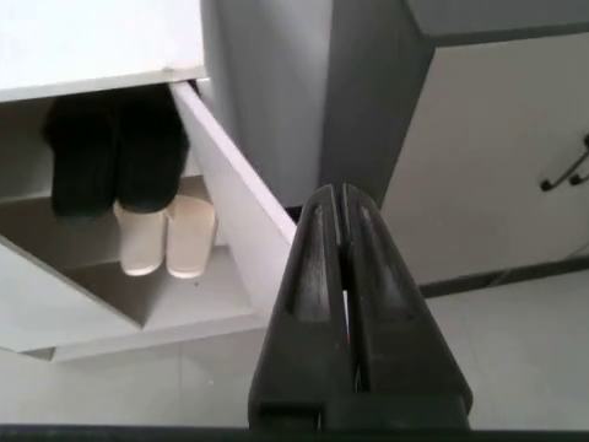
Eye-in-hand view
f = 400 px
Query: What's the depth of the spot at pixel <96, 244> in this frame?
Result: Depth: 29.1 in.
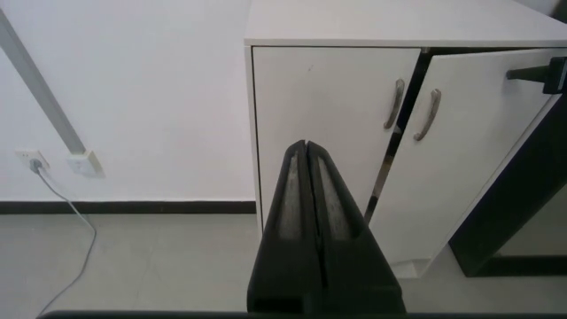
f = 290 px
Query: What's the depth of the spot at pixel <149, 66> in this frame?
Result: Depth: 30.7 in.
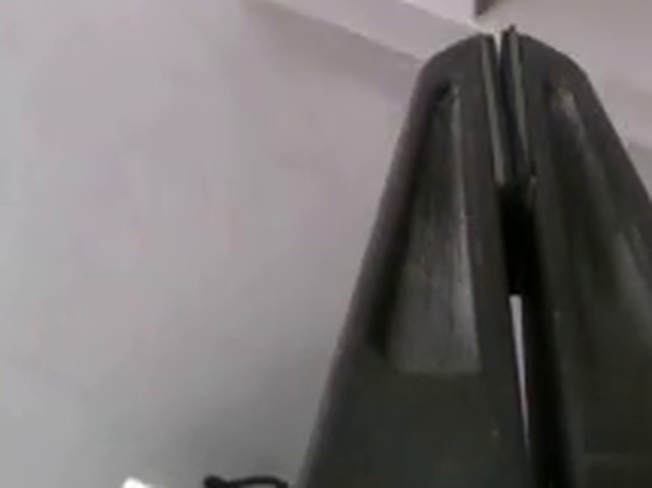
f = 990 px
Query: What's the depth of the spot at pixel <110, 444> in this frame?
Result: Depth: 40.5 in.
